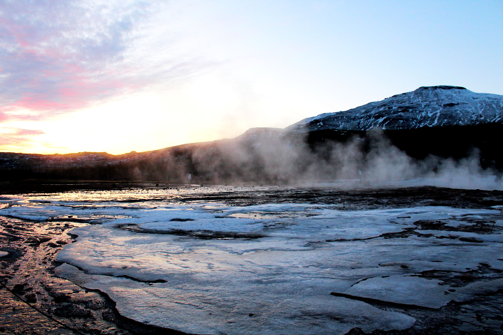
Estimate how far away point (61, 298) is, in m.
3.090
